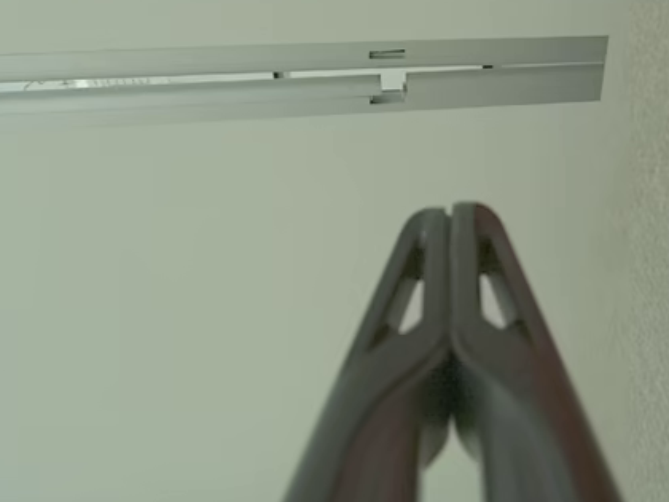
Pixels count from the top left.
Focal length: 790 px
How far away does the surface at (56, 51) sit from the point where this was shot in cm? roughly 78.8 centimeters
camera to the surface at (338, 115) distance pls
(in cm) roughly 81.3 centimeters
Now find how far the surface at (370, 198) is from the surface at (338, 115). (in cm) roughly 10.8 centimeters
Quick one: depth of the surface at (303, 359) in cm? roughly 102.8 centimeters
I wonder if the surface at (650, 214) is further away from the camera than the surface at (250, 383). no
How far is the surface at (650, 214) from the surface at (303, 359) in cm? roughly 71.6 centimeters
